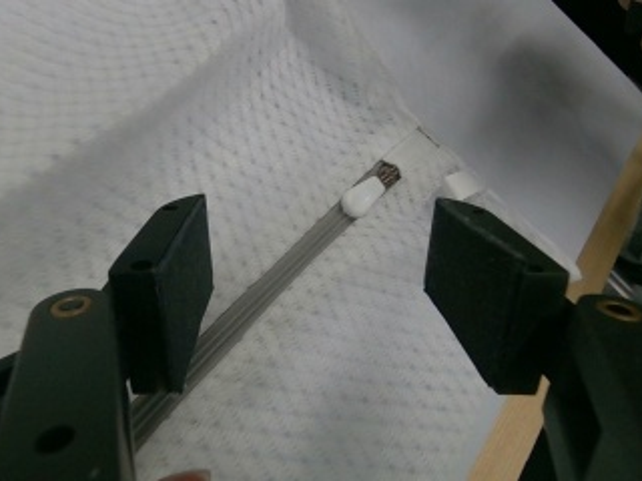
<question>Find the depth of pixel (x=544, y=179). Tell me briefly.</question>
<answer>In camera coordinates, pixel (x=544, y=179) has a depth of 0.230 meters.</answer>
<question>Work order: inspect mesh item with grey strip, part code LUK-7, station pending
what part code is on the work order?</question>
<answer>The part code on the work order is LUK-7.</answer>
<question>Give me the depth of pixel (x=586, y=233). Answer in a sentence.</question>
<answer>Relative to the camera, pixel (x=586, y=233) sits at a depth of 0.227 meters.</answer>
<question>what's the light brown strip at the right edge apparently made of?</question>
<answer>Wood, by the look of it.</answer>
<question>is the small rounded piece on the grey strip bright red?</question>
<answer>No, it's white.</answer>
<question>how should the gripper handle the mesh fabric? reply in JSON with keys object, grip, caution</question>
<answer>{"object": "mesh fabric", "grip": "gentle pinch on a fold", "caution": "avoid snagging or tearing the mesh"}</answer>
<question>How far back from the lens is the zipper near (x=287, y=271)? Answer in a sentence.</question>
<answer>The distance between the camera and the zipper near (x=287, y=271) comes out to 0.154 meters.</answer>
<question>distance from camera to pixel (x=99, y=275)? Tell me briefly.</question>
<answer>Judging by eye, pixel (x=99, y=275) is 0.127 meters from the camera.</answer>
